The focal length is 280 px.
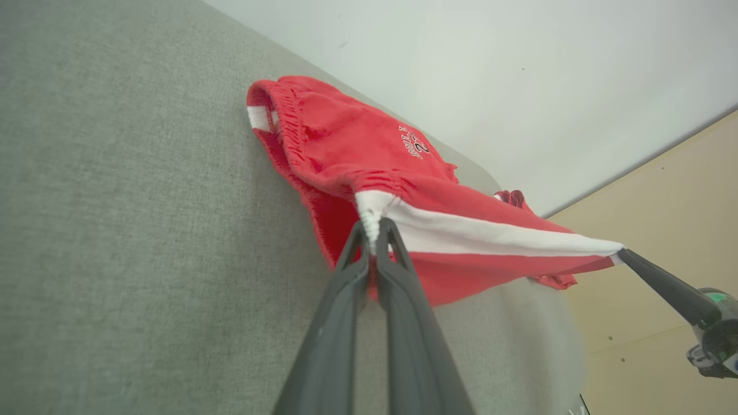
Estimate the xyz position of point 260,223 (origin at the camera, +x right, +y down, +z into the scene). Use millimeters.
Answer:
(-71, 2, 181)

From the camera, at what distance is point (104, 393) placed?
0.342ft

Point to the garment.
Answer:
(369, 156)

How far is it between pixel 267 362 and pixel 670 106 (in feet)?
4.546

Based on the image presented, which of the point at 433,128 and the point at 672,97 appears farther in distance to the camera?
the point at 672,97

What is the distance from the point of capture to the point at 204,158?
0.177 metres

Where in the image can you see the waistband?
(372, 215)

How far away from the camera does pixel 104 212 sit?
0.128 meters

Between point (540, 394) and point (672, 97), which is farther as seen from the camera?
point (672, 97)

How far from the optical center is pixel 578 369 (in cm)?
43.9

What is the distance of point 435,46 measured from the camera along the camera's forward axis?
1.854 feet

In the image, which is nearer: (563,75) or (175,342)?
(175,342)

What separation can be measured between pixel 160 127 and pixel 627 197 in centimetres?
141.6

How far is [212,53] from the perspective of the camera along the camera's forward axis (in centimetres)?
23.8

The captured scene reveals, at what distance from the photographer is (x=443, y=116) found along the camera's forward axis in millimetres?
718

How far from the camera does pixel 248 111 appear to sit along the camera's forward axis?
0.211 metres

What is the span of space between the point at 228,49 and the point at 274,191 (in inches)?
6.57

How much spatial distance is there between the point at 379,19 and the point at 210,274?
1.776 feet

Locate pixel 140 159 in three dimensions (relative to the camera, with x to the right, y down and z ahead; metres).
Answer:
(-0.127, -0.033, 0.150)
